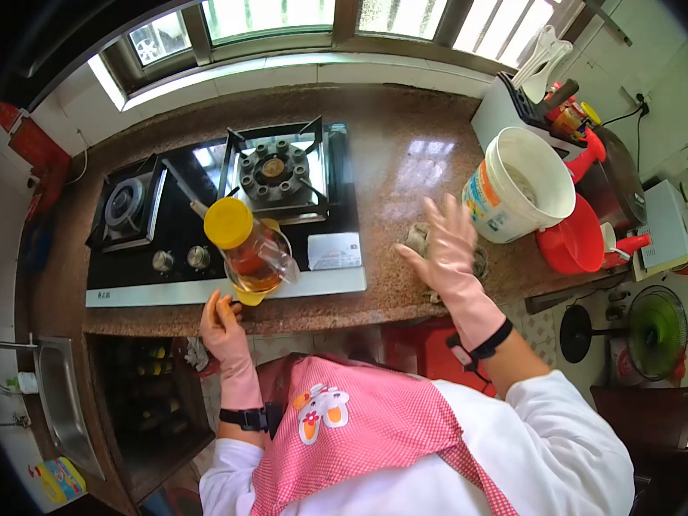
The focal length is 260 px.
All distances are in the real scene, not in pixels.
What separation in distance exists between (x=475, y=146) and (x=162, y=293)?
846 mm

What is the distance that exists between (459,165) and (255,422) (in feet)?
2.300

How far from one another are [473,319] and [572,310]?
1.586 metres

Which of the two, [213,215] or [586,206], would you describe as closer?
[213,215]

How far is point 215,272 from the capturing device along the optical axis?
0.504 m

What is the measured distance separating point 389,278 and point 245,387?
325 millimetres

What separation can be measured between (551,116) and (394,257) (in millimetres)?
534

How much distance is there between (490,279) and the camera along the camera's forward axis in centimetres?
51.3

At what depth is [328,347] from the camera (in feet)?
3.920

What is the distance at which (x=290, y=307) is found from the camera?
0.475 m

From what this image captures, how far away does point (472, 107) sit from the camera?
59.1 centimetres

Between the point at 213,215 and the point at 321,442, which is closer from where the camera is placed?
the point at 321,442

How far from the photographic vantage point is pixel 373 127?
1.962 ft

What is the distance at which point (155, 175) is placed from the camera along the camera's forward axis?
47.6 centimetres

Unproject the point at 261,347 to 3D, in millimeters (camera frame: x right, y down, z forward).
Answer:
(-404, 427, 1181)

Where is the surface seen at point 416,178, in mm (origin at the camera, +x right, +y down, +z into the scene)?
(162, -182, 565)

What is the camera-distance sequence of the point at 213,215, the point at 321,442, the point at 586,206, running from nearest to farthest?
the point at 321,442, the point at 213,215, the point at 586,206

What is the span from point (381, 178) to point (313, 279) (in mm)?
270

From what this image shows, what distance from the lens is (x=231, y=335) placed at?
1.212ft

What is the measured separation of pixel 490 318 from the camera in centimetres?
32.1

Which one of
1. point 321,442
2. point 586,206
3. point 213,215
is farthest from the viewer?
point 586,206

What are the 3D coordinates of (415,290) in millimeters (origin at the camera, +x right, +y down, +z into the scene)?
(139, 63, 497)
